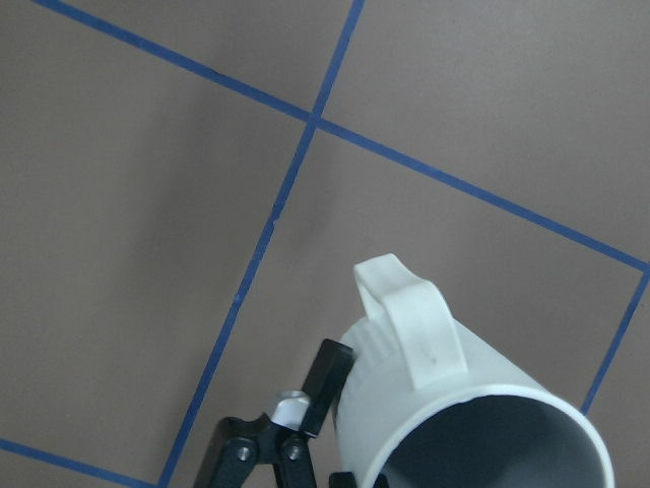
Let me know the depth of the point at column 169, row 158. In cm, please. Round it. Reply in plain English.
Along the camera's viewing axis, the point at column 169, row 158 is 43 centimeters out.
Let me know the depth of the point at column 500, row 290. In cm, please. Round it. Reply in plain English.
Along the camera's viewing axis, the point at column 500, row 290 is 49 centimeters out.
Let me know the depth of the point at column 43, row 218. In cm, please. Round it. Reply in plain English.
Along the camera's viewing axis, the point at column 43, row 218 is 42 centimeters out.
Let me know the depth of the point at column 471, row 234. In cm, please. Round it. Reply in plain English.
Along the camera's viewing axis, the point at column 471, row 234 is 48 centimeters out.
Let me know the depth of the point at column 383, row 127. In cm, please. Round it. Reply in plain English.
Along the camera's viewing axis, the point at column 383, row 127 is 45 centimeters out.
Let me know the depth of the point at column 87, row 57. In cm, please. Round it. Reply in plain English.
Along the camera's viewing axis, the point at column 87, row 57 is 41 centimeters out.
